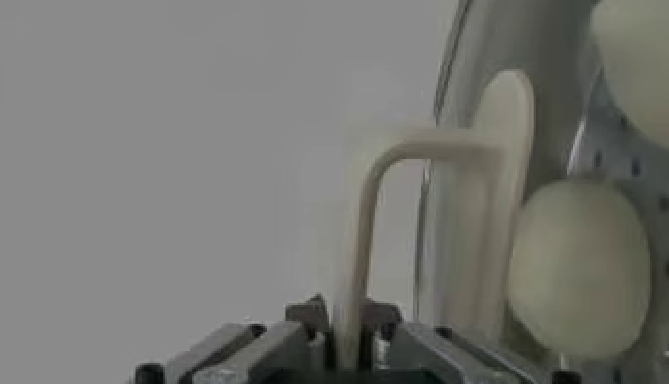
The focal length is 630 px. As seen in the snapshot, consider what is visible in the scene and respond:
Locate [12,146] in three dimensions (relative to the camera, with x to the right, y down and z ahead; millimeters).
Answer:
(-235, -33, 452)

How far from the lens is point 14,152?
453 millimetres

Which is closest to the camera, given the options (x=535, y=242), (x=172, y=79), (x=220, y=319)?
(x=535, y=242)

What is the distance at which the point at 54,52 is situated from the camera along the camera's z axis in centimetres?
44.2

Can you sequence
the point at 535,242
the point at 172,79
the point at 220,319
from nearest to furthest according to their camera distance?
the point at 535,242
the point at 172,79
the point at 220,319

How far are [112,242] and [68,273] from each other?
0.041 metres

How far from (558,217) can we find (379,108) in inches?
9.85

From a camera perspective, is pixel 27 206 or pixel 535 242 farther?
pixel 27 206

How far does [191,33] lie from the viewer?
1.490ft

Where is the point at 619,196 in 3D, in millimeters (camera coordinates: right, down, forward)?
(118, 2, 266)

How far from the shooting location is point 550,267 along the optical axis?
0.822 ft

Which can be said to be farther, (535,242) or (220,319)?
(220,319)

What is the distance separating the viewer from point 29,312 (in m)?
0.481

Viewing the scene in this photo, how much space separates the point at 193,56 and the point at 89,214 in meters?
0.142

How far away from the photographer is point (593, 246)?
24.6cm

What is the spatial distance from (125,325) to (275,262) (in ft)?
0.415

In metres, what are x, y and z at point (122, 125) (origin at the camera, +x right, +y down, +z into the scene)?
(-0.157, -0.049, 0.461)

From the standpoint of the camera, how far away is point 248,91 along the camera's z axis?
18.50 inches

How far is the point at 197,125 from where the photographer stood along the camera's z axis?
469mm

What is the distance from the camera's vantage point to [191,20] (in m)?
0.452

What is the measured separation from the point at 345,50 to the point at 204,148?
0.129m

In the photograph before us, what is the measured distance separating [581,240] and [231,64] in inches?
11.74
